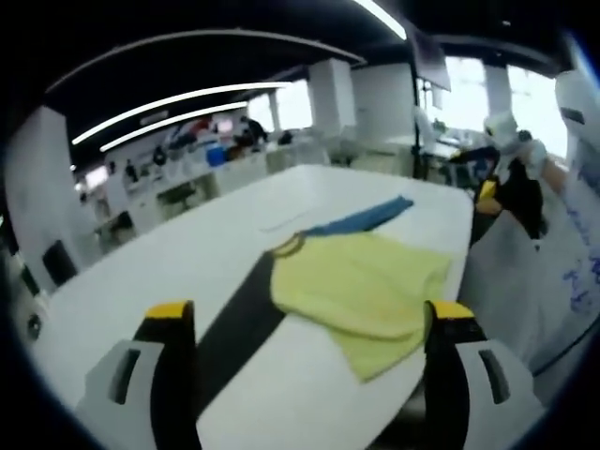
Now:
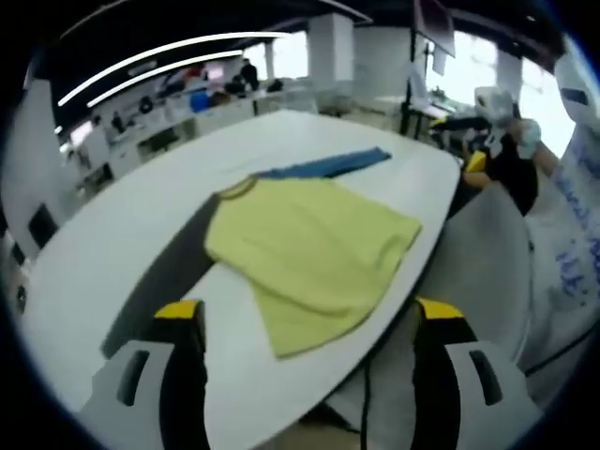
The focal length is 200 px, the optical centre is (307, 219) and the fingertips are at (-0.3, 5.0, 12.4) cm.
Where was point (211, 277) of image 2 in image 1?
[285, 326]
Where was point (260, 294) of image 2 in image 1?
[335, 335]
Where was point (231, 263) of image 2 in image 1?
[302, 314]
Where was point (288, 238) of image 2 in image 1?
[348, 287]
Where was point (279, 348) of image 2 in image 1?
[362, 374]
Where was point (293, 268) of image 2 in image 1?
[359, 310]
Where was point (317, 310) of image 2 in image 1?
[385, 338]
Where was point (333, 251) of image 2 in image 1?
[387, 292]
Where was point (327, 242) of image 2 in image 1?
[380, 284]
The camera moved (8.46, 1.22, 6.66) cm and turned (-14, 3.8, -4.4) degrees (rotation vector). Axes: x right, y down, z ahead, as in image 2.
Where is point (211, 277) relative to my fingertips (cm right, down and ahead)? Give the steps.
In image 1: (285, 326)
Lens distortion: too large to triangulate
Estimated depth ~ 29.6 cm
Right of the camera ~ -16.1 cm
Down from the camera ~ 9.6 cm
Offset = (right, down, depth) - fingertips = (-16.1, 9.6, 29.6) - (-0.3, 5.0, 12.4) = (-15.8, 4.6, 17.2) cm
Is that point where the fingertips would close? no
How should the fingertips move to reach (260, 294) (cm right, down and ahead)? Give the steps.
In image 1: (335, 335)
Lens distortion: too large to triangulate
Estimated depth ~ 27.1 cm
Right of the camera ~ -7.0 cm
Down from the camera ~ 11.0 cm
Offset = (right, down, depth) - fingertips = (-7.0, 11.0, 27.1) - (-0.3, 5.0, 12.4) = (-6.7, 6.0, 14.7) cm
Is that point where the fingertips would close? no
